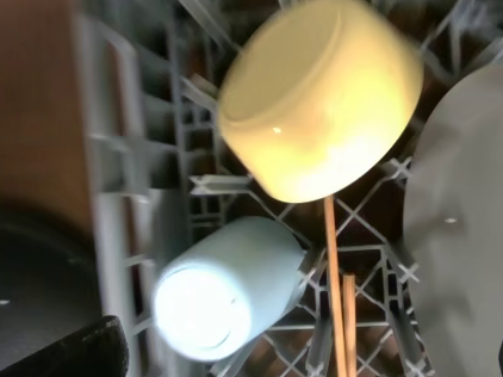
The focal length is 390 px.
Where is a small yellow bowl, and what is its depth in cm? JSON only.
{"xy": [323, 84], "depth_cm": 17.6}
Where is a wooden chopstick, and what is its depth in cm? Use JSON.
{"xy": [333, 273], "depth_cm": 26.6}
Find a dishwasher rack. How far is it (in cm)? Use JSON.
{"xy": [161, 31], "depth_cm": 28.5}
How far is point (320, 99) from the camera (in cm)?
17.7
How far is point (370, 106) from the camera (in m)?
0.182
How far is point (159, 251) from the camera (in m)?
0.251
